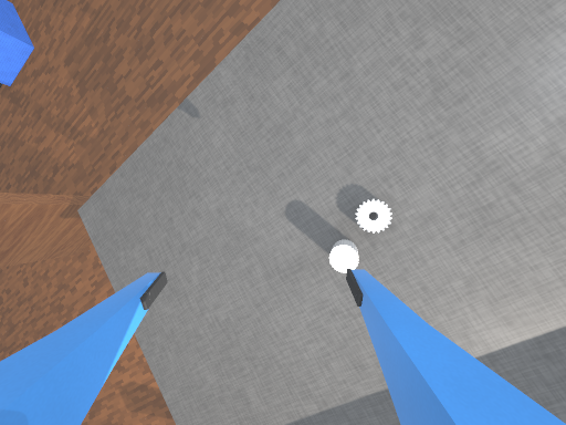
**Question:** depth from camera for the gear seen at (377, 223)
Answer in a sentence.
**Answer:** The distance between the camera and the gear seen at (377, 223) comes out to 17.7 cm.

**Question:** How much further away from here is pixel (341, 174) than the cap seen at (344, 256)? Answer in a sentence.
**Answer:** Pixel (341, 174) is more remote from the camera than the cap seen at (344, 256) by 2.6 cm.

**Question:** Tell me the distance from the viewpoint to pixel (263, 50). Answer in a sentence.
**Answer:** Pixel (263, 50) sits 21.6 cm from the camera.

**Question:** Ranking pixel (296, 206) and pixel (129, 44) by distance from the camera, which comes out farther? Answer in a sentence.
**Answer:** For pixel (296, 206) versus pixel (129, 44), the deeper object is pixel (129, 44).

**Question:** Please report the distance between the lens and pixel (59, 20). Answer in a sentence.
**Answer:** Looking through the camera, pixel (59, 20) is about 172.5 cm away.

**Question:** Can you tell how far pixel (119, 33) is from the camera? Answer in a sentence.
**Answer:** The distance between the lens and pixel (119, 33) is 152.3 cm.

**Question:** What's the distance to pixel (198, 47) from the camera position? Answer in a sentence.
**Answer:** Pixel (198, 47) sits 132.3 cm from the camera.

